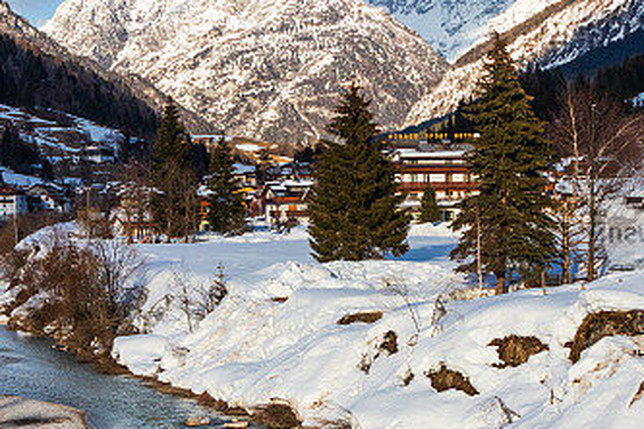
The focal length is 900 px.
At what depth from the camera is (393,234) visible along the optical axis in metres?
53.9

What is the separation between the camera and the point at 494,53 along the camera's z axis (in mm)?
43396

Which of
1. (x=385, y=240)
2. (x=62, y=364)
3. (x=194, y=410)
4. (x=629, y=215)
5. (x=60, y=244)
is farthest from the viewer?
(x=629, y=215)

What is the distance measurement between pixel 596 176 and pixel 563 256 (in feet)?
13.2

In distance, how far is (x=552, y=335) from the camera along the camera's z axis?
2961 cm

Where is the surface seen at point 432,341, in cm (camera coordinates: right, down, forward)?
(388, 452, 3221)

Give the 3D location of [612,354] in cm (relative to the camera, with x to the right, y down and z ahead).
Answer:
(862, 421, 2748)

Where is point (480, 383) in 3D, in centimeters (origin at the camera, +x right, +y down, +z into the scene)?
(510, 550, 2947)

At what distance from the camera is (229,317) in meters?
43.8

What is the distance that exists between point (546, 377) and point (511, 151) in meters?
16.0

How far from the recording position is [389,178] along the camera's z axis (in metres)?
55.1

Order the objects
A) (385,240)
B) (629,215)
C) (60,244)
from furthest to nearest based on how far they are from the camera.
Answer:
(629,215)
(60,244)
(385,240)

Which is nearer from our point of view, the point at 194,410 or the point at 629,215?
the point at 194,410

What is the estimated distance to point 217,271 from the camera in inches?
2082

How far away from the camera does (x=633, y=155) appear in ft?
156

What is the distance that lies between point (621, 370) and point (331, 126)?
28.9 m

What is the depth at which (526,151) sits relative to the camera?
42.2 metres

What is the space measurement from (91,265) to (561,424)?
34200mm

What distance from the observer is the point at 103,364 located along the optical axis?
145 ft

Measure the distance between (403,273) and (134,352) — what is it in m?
14.5

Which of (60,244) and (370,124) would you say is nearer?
(370,124)

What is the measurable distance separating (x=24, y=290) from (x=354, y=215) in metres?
25.8

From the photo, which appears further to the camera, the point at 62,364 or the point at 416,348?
the point at 62,364
